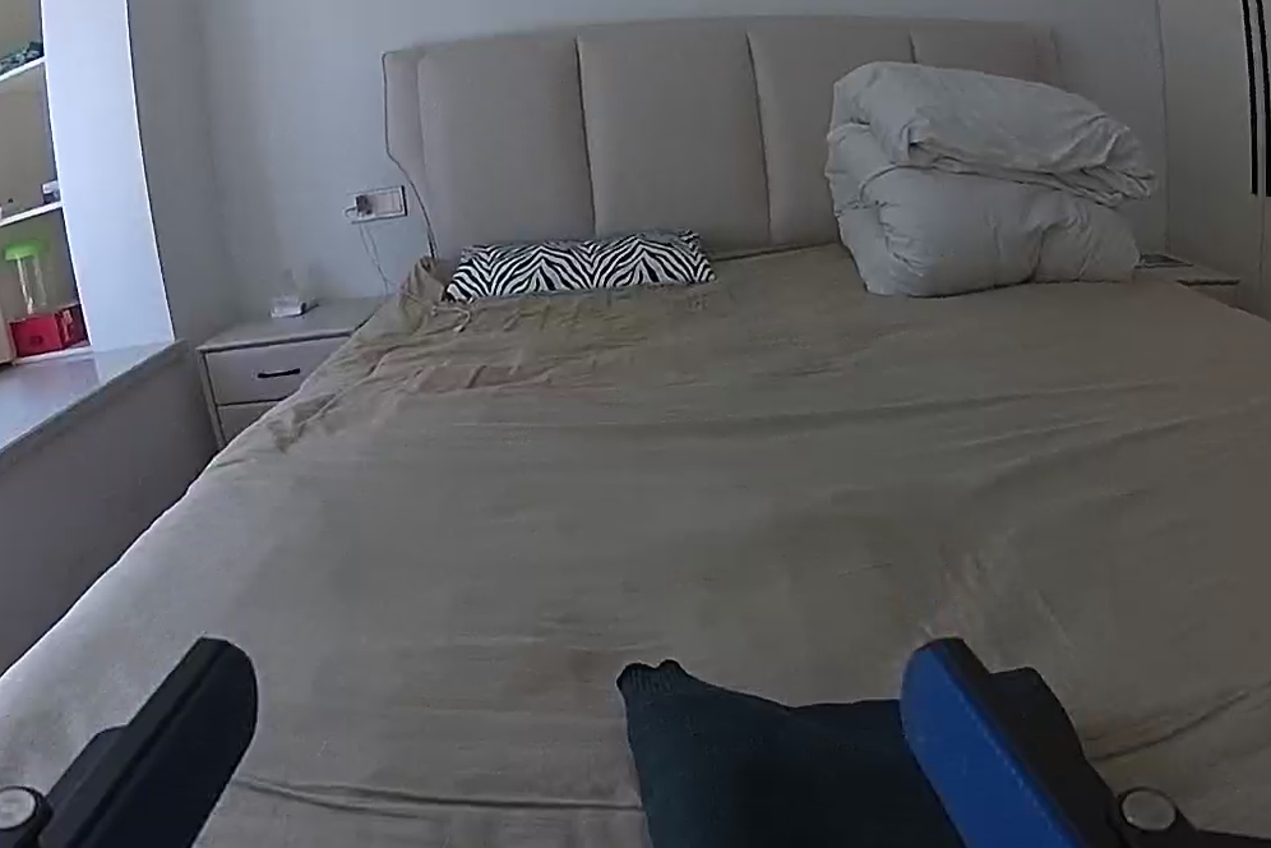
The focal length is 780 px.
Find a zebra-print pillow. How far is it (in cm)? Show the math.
Pixel: (583, 266)
Edge pixels: (451, 276), (709, 255)
Apparent size = sqrt((709 - 451)^2 + (276 - 255)^2) = 259 px
Physical size ≈ 59.6 cm
Distance = focal length * physical size / apparent size = 780 * 59.6 / 259 = 179.5 cm
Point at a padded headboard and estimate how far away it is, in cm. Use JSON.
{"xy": [705, 129], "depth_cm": 186.7}
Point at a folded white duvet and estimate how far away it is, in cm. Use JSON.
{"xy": [980, 192], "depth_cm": 129.4}
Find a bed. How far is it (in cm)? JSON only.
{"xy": [705, 499], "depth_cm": 74.5}
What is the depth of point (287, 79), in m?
2.007
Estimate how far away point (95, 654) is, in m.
0.550
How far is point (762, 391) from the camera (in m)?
1.018
